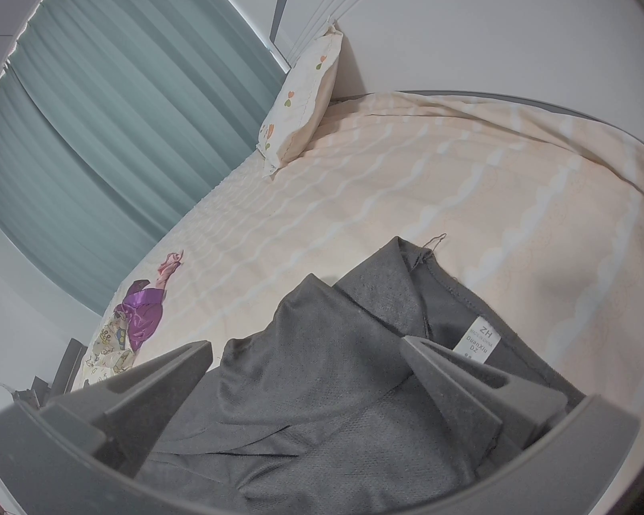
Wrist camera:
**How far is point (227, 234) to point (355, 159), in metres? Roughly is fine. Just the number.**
0.33

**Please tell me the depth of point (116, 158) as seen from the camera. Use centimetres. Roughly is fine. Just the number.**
98

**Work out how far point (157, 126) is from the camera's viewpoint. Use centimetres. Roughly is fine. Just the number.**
99

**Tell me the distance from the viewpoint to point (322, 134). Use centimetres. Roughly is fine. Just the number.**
51

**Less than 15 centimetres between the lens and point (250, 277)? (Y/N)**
N

